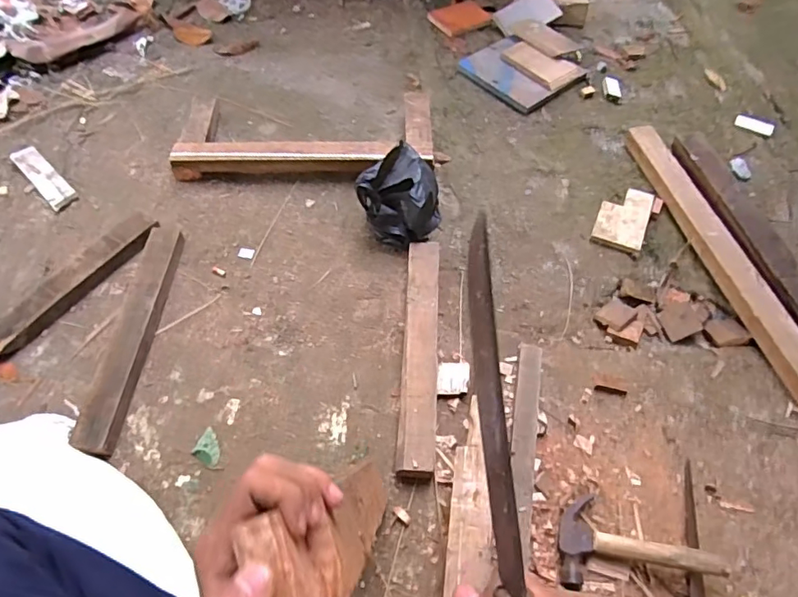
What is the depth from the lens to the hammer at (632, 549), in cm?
72.5
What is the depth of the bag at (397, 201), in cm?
105.7
